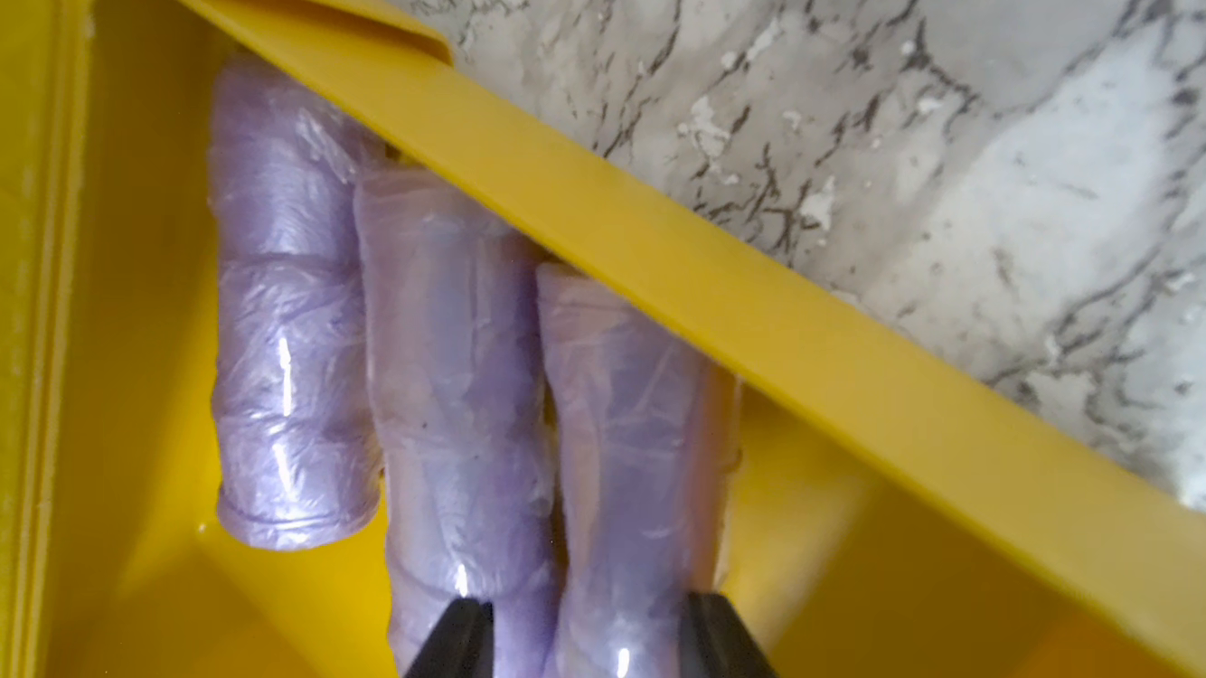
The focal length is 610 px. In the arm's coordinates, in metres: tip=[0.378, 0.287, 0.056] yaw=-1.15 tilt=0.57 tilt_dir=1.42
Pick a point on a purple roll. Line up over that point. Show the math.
Purple roll: at (448, 266)
Spot straight below the gripper: (585, 621)
Gap right in the picture: about -0.027 m
Gap up in the picture: about 0.053 m
Picture right, in the arm's axes = (cos(yaw), sin(yaw)) = (cos(-1.15), sin(-1.15)) = (0.408, -0.913)
Picture up, in the arm's axes = (-sin(yaw), cos(yaw)) = (0.913, 0.408)
Move = gap right * picture right + gap up * picture up = -0.027 * (0.408, -0.913) + 0.053 * (0.913, 0.408) = (0.037, 0.046) m
Goal = tip + move = (0.378, 0.287) + (0.037, 0.046) = (0.415, 0.333) m
Length of the move = sqrt(0.037^2 + 0.046^2) = 0.059 m
Lined up before moving (within 0.02 m)? 0.059 >= 0.02, so no
